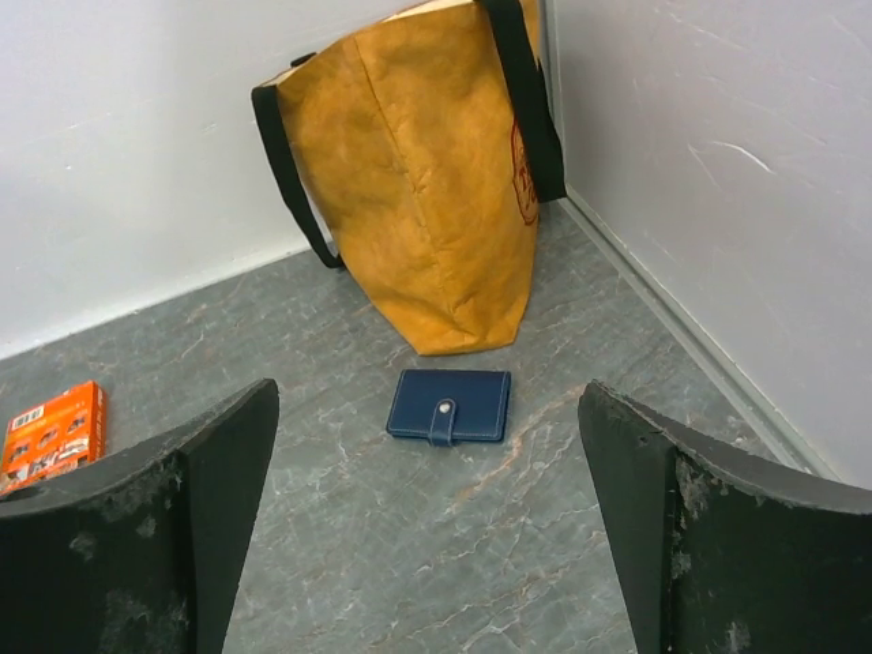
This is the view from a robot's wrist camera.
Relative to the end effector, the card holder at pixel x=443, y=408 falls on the right.
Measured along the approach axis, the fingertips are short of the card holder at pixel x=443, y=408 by 17 cm.
